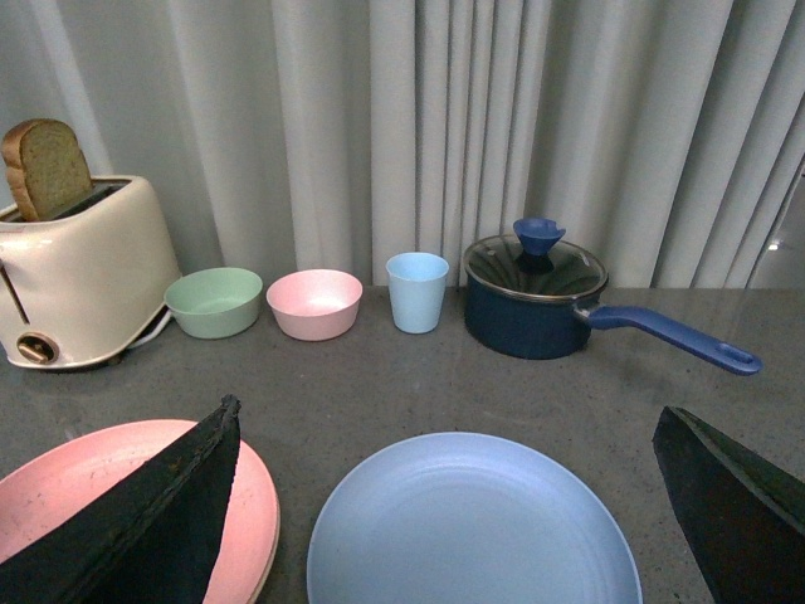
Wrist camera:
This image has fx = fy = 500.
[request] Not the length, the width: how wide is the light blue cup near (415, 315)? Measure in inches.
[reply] 2.4 inches
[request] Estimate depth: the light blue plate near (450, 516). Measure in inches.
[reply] 15.3 inches
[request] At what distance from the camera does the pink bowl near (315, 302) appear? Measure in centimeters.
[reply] 65.6 centimeters
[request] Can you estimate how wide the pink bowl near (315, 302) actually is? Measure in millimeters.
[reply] 111 millimeters
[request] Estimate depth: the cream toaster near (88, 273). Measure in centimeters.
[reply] 50.0 centimeters
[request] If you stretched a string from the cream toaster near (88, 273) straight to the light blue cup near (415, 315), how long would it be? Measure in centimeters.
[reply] 34.9 centimeters
